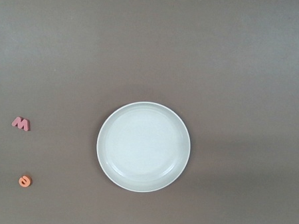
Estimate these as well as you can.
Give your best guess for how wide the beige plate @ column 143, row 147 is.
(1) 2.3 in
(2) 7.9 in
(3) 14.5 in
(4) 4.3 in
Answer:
(2) 7.9 in
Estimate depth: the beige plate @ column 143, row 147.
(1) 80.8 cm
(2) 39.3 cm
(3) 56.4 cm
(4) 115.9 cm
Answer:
(3) 56.4 cm
